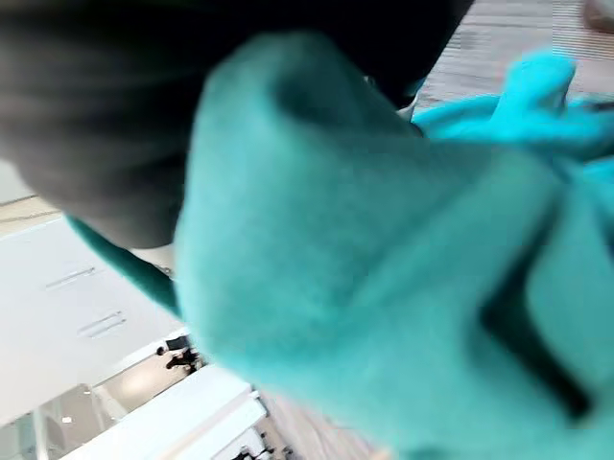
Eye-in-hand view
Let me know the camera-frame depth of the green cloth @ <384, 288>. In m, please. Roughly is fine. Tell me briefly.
Roughly 0.06 meters from the viewpoint.

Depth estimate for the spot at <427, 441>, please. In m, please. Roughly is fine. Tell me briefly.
0.06 meters.

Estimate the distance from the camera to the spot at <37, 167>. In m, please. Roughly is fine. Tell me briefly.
Maybe 0.06 meters.

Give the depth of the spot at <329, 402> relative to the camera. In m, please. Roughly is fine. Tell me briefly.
Somewhere near 0.06 meters.

